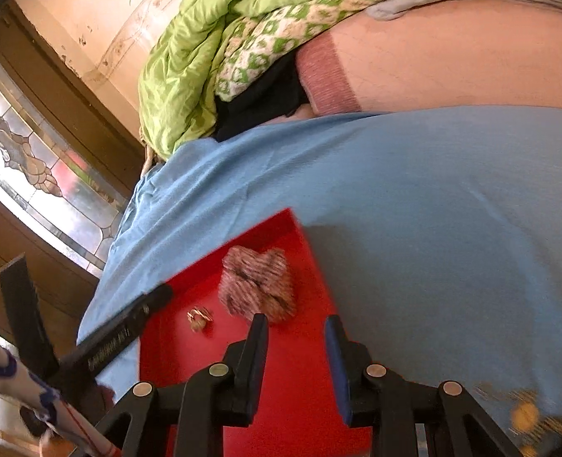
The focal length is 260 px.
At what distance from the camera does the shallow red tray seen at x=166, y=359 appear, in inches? That's 10.5 inches.
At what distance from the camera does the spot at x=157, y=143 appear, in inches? That's 23.5 inches.
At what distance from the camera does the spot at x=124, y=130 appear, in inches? That's 37.0 inches.
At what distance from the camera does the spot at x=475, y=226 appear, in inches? That's 7.4 inches.
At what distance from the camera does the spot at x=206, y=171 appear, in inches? That's 18.5 inches.
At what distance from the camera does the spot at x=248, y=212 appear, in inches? That's 14.7 inches.
